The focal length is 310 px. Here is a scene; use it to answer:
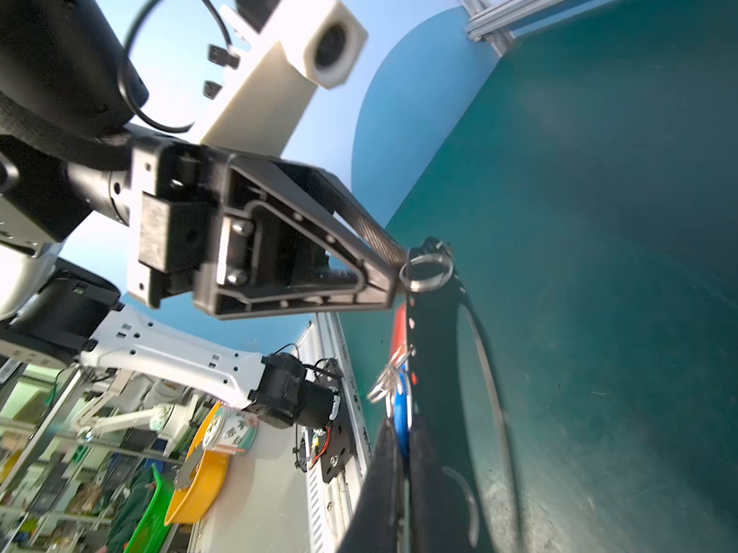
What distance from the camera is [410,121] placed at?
2.269 ft

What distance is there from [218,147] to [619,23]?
0.588m

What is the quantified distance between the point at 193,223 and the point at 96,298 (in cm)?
35.7

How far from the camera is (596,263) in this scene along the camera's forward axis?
28.8 centimetres

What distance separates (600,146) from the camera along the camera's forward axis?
13.34 inches

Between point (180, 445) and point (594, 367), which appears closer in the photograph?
point (594, 367)

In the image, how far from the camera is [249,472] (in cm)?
72.4

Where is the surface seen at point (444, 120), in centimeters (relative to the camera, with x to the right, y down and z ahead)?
(18.1, -34.6, 69.8)

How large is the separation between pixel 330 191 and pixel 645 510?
0.278 metres

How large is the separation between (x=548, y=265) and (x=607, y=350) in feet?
0.355

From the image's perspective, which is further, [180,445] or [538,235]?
[180,445]

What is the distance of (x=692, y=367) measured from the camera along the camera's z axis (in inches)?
8.02

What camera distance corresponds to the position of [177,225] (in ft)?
0.393

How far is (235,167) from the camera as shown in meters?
0.117

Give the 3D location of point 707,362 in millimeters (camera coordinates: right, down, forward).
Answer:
(237, 57, 198)

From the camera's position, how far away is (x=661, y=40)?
1.075 feet

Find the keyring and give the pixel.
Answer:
(428, 284)
